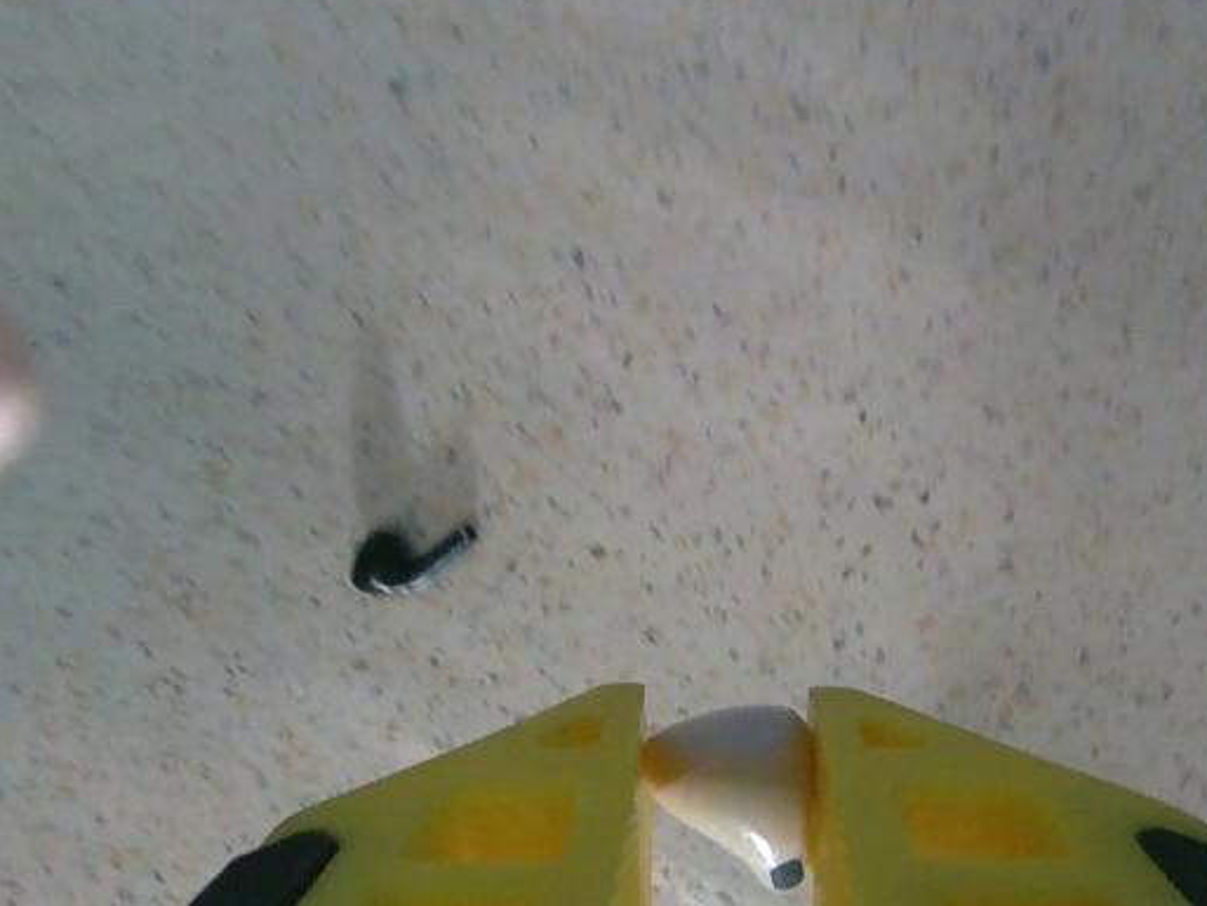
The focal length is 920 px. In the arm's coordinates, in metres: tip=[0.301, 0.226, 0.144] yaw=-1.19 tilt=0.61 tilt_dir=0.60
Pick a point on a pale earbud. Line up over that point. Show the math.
Pale earbud: pixel (739, 777)
Where the gripper would land: (730, 735)
Error right in the image ≈ 0.003 m
Error up in the image ≈ -0.001 m
Image right, in the arm's axes = (cos(yaw), sin(yaw)) = (cos(-1.19), sin(-1.19)) = (0.372, -0.928)
Image up, in the arm's axes = (-sin(yaw), cos(yaw)) = (0.928, 0.372)
Move = error right * image right + error up * image up = 0.003 * (0.372, -0.928) + (-0.001) * (0.928, 0.372) = (0.000, -0.003) m
New position = tip + move = (0.301, 0.226) + (0.000, -0.003) = (0.301, 0.223) m
Length of the move = sqrt(0.000^2 + (-0.003)^2) = 0.003 m
Already lined up (within 0.02 m)? 0.003 < 0.02, so yes
